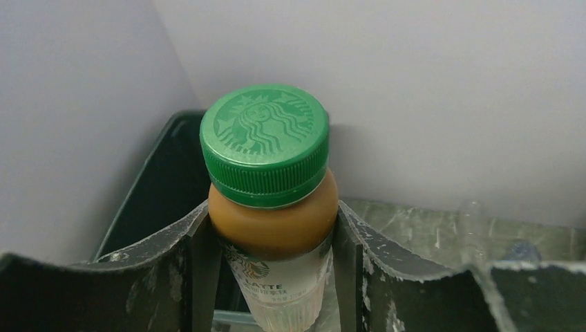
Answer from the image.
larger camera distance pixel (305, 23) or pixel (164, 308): pixel (305, 23)
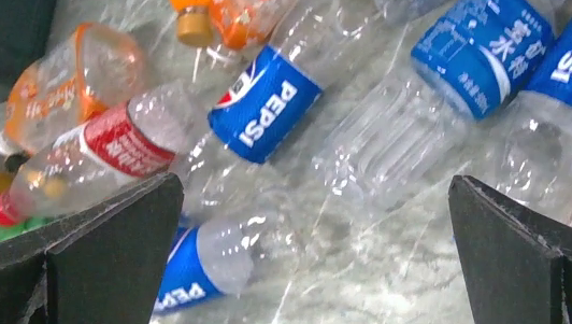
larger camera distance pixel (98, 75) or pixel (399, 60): pixel (98, 75)
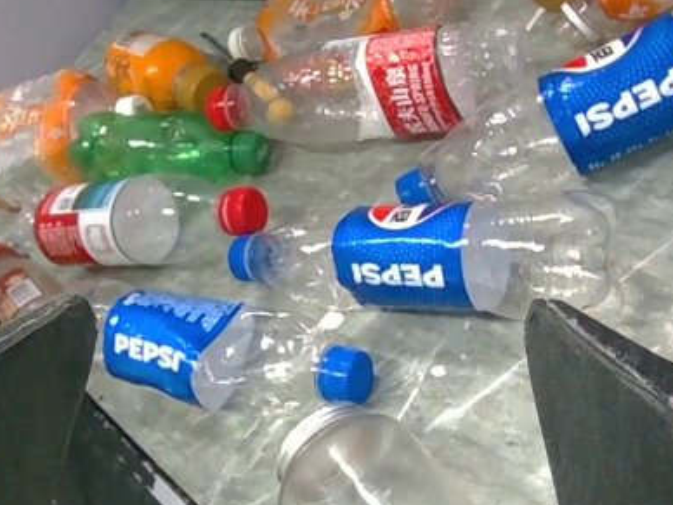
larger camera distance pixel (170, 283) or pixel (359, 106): pixel (170, 283)
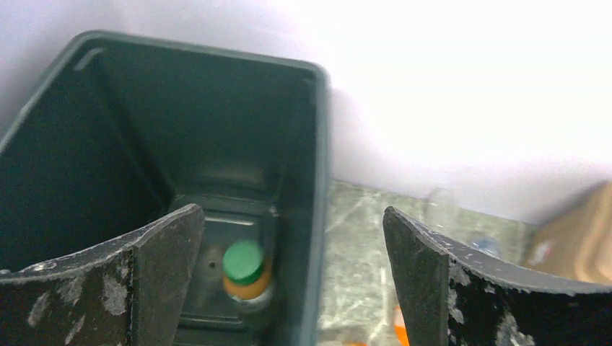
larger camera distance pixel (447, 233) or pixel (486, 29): pixel (447, 233)
